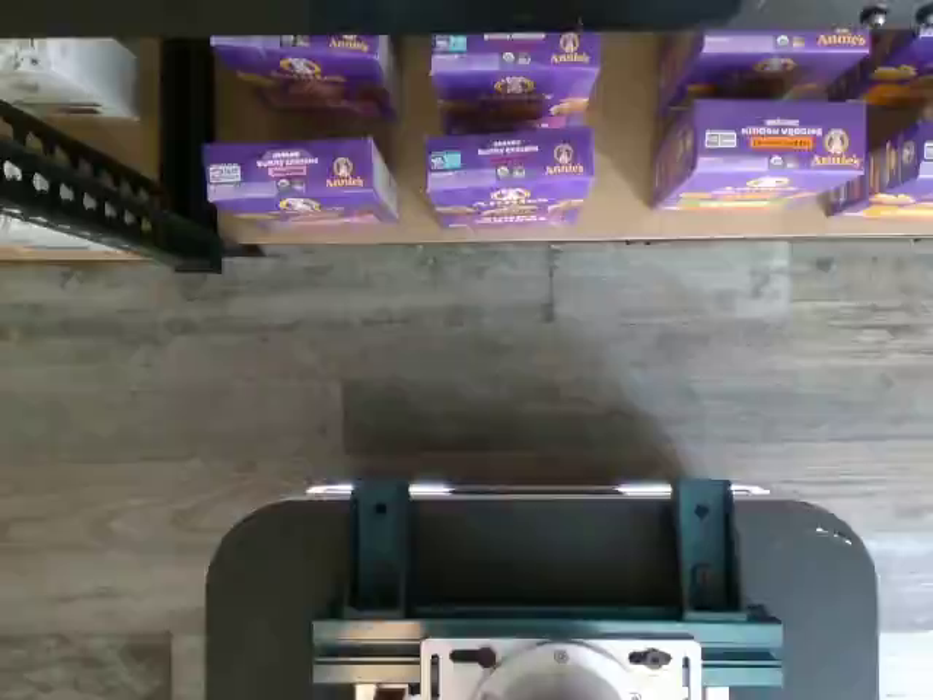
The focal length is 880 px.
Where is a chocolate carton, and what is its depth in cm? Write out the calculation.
Location: (513, 178)
Edges: (427, 180), (592, 174)
Apparent size = √((592 - 427)² + (180 - 174)²) = 165 px
Actual size ≈ 13.6 cm
Distance from the camera = focal length × actual size / apparent size = 880 × 13.6 / 165 = 72.5 cm
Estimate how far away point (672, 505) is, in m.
0.65
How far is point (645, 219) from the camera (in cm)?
92.7
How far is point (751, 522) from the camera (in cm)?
67.0
